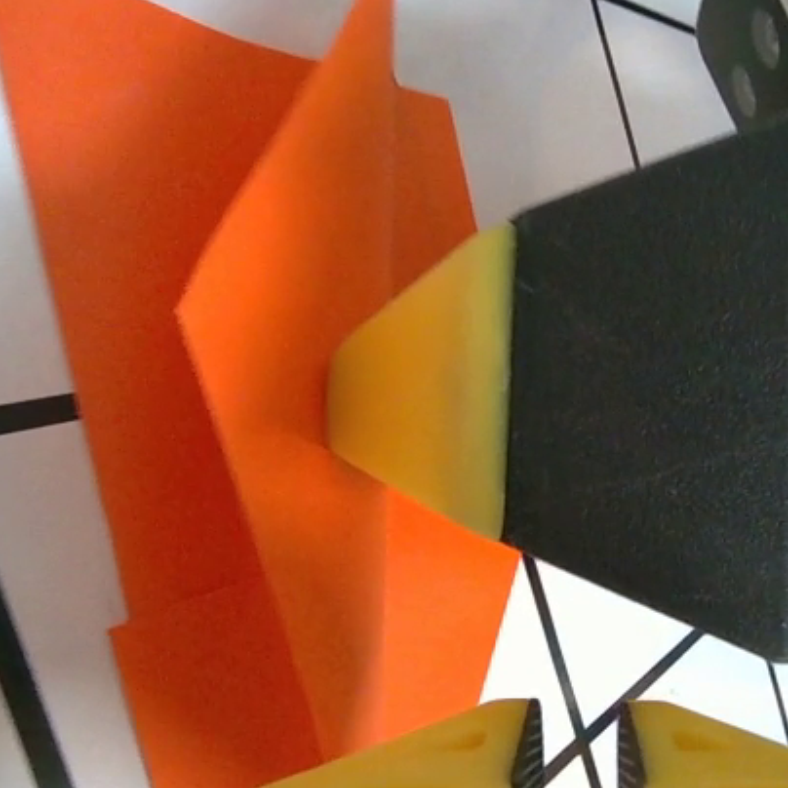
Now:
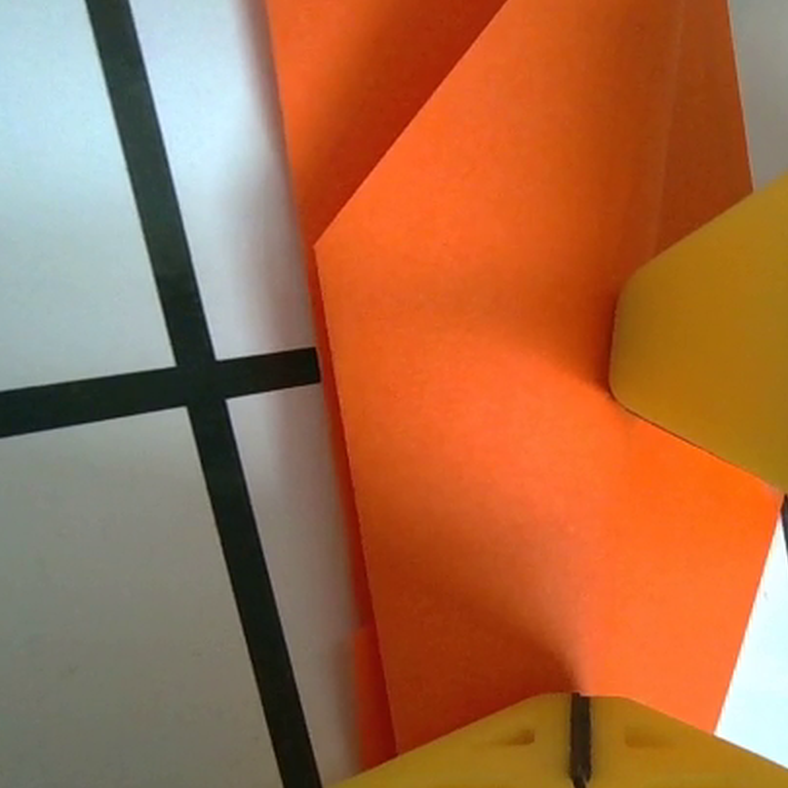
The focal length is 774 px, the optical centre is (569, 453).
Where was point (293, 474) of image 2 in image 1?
[21, 504]
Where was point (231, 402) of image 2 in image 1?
out of view
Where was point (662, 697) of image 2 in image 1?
[399, 668]
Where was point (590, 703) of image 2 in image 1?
on the gripper
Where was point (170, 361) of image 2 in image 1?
out of view
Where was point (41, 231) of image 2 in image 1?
out of view
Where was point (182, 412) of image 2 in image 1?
out of view
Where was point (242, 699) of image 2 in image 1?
out of view
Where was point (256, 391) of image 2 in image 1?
out of view
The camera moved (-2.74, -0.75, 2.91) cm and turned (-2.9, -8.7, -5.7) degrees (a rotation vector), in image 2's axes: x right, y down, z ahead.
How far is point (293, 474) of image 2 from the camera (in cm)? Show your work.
Match in image 1: (21, 504)
Lens distortion: too large to triangulate
Depth ≈ 8.3 cm
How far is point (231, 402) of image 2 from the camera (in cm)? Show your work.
Match in image 1: out of view, so can't triangulate
Depth ≈ 7.9 cm
